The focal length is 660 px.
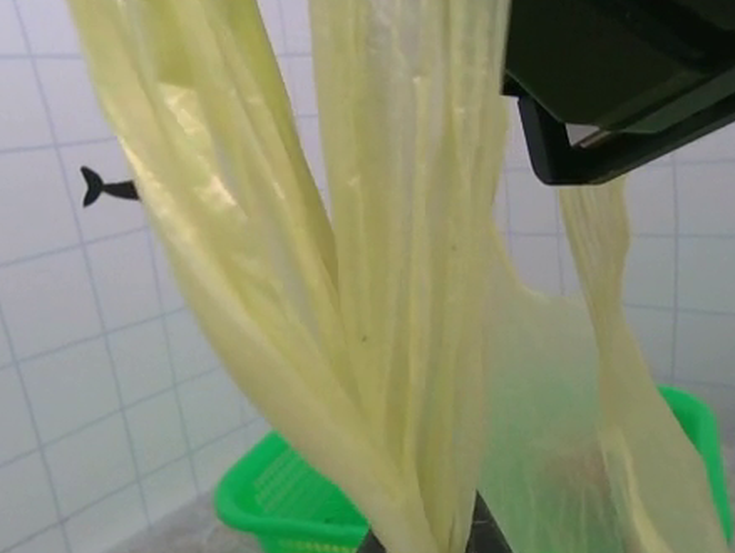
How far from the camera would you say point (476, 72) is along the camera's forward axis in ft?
0.238

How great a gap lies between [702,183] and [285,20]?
0.503 m

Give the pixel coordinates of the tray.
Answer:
[300, 515]

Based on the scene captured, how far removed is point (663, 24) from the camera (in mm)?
68

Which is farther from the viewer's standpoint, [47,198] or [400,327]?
[47,198]

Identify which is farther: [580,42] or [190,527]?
[190,527]

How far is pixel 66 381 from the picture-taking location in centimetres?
61.8

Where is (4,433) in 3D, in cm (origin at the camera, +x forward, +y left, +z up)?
(58.1, 31.0, -13.4)

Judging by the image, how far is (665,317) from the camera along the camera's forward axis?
739mm

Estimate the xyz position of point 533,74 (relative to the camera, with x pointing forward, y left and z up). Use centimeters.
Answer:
(7.8, -2.0, 2.4)

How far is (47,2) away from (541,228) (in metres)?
0.571

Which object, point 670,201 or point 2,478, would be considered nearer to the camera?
point 2,478

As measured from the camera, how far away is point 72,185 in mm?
615

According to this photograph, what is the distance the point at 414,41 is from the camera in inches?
2.76

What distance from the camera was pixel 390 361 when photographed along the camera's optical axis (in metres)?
0.079

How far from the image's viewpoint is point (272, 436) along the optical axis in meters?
0.589

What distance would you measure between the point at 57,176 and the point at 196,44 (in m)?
0.585
